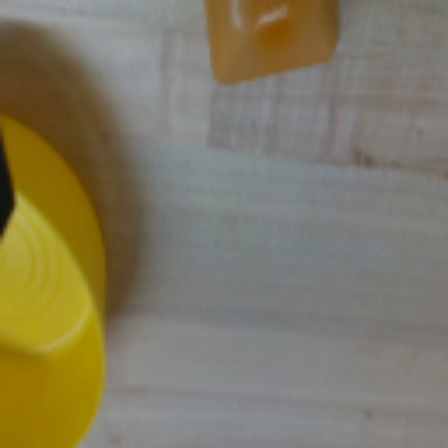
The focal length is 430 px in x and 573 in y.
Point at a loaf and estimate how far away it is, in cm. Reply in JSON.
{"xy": [271, 36], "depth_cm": 14.4}
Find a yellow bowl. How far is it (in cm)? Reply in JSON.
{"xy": [43, 281], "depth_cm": 20.6}
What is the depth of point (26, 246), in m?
0.198
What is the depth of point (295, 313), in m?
0.212
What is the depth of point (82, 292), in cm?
20.7
